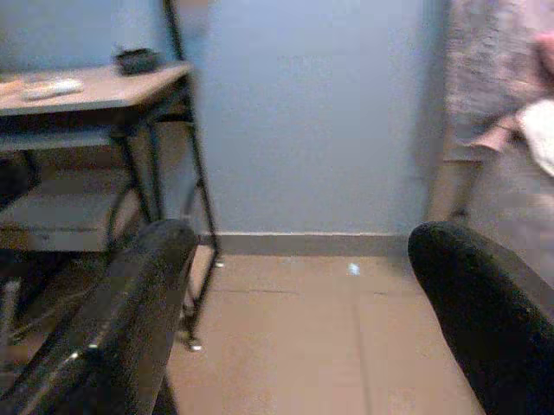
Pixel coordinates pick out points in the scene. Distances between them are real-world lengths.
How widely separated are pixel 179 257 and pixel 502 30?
0.839 meters

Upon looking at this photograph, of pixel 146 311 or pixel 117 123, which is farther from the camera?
pixel 117 123

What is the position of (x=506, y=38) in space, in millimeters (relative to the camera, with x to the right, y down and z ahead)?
(456, -330, 684)

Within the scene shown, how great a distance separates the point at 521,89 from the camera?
69.4 centimetres

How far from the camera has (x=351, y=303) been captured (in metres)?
1.030

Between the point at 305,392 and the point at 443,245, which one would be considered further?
the point at 305,392

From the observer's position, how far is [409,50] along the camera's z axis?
0.856 meters

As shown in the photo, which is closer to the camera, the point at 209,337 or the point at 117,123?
the point at 117,123

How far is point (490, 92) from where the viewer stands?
2.351 feet

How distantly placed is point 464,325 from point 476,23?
82.9 centimetres

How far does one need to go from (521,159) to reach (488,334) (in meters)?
0.737

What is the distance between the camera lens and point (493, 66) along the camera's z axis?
702mm

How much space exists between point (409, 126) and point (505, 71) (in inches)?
10.95

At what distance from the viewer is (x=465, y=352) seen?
8.0 cm

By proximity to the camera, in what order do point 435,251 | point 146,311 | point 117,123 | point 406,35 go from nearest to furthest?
point 146,311, point 435,251, point 117,123, point 406,35

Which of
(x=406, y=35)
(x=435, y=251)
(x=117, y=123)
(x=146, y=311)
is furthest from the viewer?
(x=406, y=35)

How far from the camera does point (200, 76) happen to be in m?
0.954

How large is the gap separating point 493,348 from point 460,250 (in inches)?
0.82

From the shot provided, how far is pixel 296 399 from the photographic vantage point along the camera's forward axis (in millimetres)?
840

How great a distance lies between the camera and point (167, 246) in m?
0.083

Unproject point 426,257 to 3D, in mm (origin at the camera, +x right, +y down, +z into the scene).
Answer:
(40, 14, 93)

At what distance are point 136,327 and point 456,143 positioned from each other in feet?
2.873

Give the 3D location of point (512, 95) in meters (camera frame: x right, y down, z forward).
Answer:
(0.480, -0.223, 0.702)
